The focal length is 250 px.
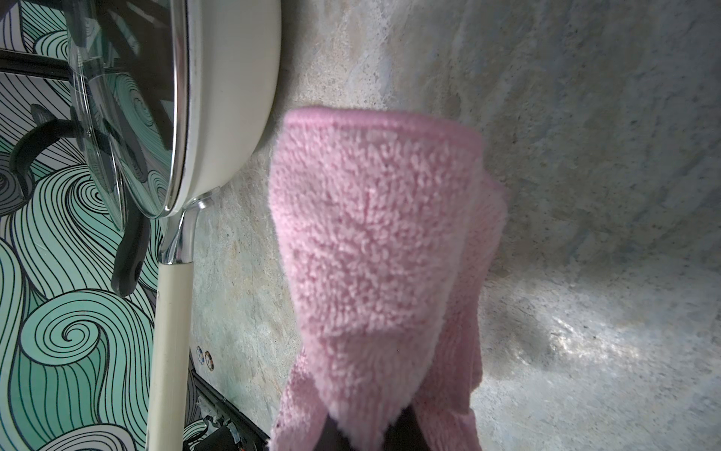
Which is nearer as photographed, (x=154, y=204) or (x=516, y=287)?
(x=516, y=287)

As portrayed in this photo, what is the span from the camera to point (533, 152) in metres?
0.115

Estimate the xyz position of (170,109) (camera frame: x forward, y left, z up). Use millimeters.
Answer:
(139, 108, 58)

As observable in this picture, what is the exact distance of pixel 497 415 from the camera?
5.75 inches

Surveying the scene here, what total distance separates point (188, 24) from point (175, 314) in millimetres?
207

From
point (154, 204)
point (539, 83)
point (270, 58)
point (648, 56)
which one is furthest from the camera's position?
point (154, 204)

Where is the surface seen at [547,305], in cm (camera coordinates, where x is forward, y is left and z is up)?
(12.1, -8.6, -3.7)

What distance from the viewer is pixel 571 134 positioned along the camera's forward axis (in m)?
0.105

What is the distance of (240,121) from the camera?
0.556 feet

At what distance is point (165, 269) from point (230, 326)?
23.8 centimetres

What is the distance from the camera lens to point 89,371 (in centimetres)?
55.2

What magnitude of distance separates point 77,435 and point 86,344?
0.556 feet

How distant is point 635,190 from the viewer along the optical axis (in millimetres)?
96

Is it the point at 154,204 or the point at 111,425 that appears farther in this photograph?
the point at 111,425

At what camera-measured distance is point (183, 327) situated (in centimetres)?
22.3

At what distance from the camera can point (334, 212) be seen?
0.186 feet

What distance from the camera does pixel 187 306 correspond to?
0.741 feet

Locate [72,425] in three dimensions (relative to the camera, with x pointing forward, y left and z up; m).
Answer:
(0.529, 0.616, -0.393)

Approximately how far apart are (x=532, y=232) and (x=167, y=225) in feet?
0.902

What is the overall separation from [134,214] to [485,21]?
36.4 centimetres

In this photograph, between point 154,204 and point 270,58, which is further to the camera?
point 154,204

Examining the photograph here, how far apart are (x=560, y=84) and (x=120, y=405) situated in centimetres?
91.4

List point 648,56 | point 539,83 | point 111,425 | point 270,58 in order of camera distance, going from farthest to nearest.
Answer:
point 111,425 > point 270,58 > point 539,83 > point 648,56
